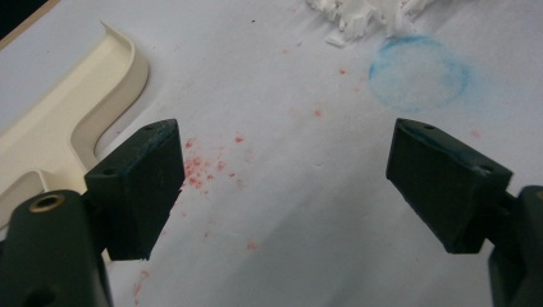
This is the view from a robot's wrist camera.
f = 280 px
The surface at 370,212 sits 0.118 m from the camera.
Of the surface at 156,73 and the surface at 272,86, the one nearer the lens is the surface at 272,86.
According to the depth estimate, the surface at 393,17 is 0.159 m from the camera.
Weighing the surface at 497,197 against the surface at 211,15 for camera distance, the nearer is the surface at 497,197.
